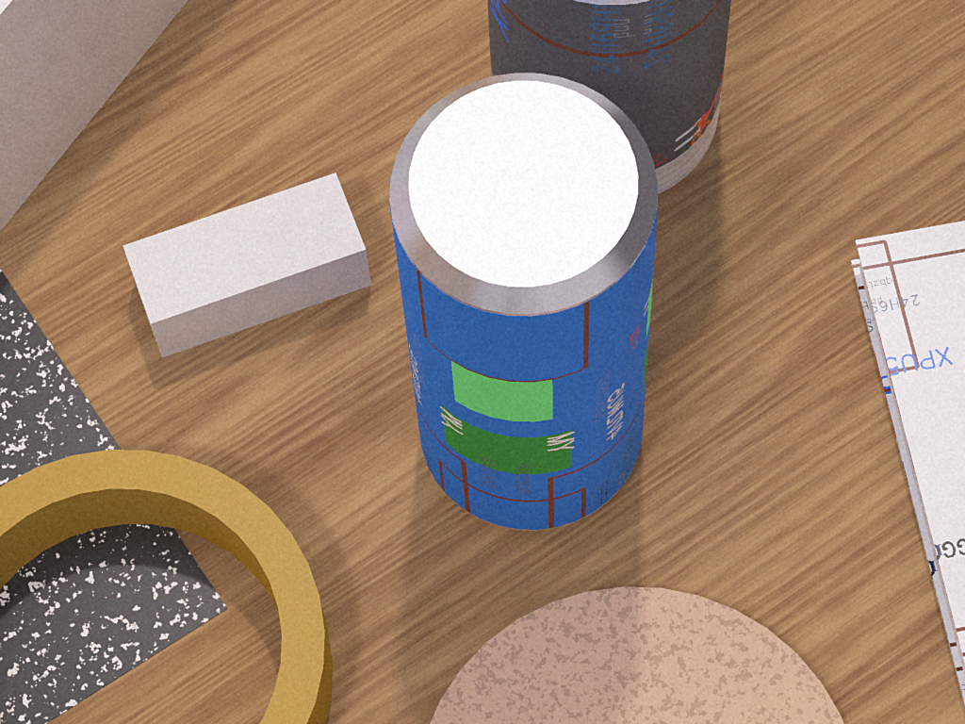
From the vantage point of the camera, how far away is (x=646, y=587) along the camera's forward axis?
0.666 meters

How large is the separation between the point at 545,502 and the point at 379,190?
0.335ft

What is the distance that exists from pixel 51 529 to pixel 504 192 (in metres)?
0.166

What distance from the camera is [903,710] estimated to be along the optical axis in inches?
25.87

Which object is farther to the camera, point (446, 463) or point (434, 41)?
point (434, 41)

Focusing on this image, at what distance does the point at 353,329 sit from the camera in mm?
698

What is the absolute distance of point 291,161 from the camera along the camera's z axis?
716 millimetres

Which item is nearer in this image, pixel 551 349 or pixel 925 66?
pixel 551 349

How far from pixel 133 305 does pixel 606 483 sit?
12.8 cm

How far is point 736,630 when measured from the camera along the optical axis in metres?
0.661

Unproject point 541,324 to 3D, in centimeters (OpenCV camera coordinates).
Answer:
(1.2, -0.7, 56.1)

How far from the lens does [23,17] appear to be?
2.161 feet

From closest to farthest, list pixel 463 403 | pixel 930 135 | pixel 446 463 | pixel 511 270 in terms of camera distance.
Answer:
1. pixel 511 270
2. pixel 463 403
3. pixel 446 463
4. pixel 930 135

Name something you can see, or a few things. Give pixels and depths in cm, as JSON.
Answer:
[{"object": "block", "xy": [249, 265], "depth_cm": 68.2}]

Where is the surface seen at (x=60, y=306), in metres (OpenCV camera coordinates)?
(-0.103, -0.013, 0.702)

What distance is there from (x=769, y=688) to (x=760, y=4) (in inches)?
7.14

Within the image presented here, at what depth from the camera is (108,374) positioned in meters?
0.695

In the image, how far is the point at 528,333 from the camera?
1.852 feet
